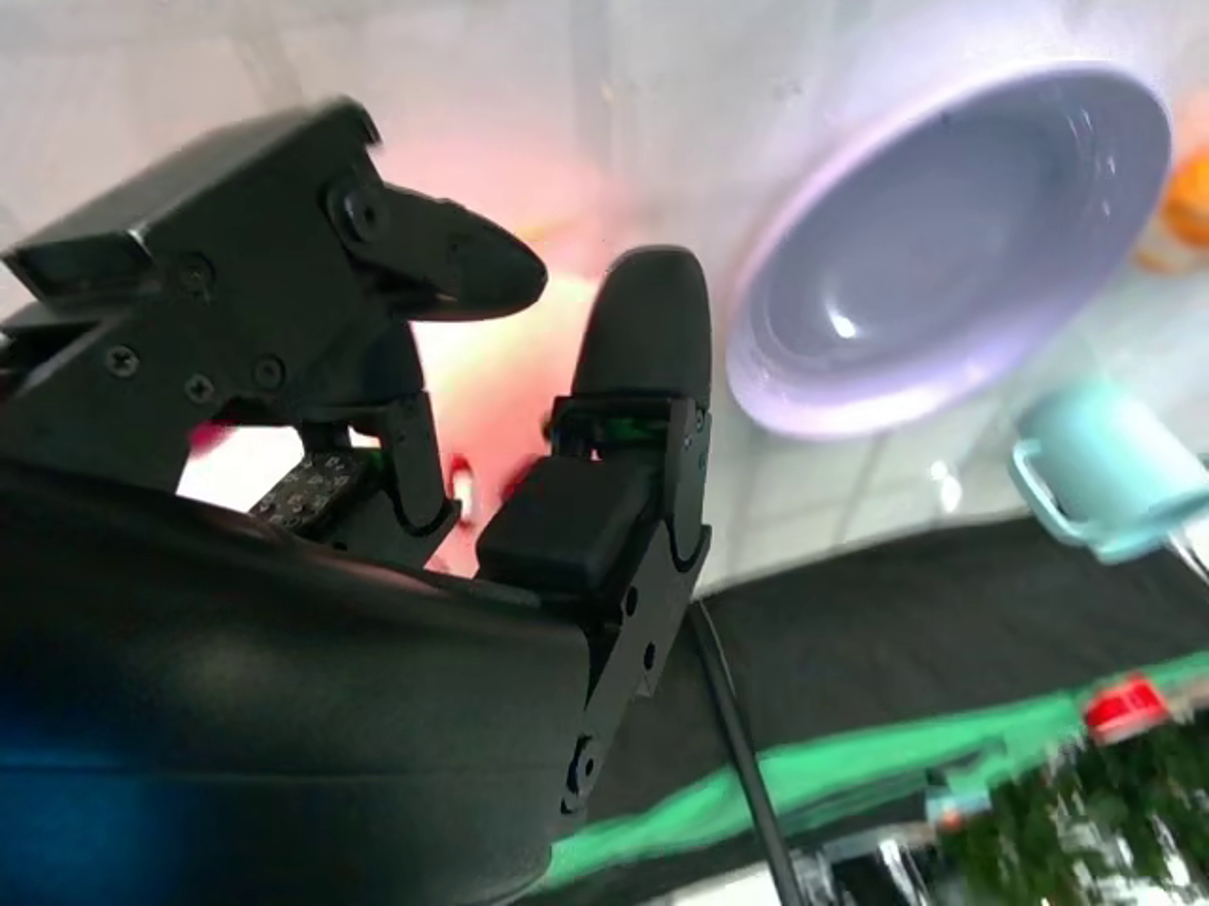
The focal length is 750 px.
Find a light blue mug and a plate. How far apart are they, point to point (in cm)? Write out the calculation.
Light blue mug: pixel (1115, 482), depth ≈ 42.4 cm
Plate: pixel (945, 248), depth ≈ 33.2 cm
Gap in the image plane ≈ 17.7 cm
Depth gap = 42.4 - 33.2 = 9.2 cm
Straight-line distance = √(gap in the image plane² + depth gap²) = √(17.7² + 9.2²) = 19.9 cm
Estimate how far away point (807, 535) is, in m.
0.534
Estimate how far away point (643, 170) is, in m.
0.258
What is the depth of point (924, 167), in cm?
28.9
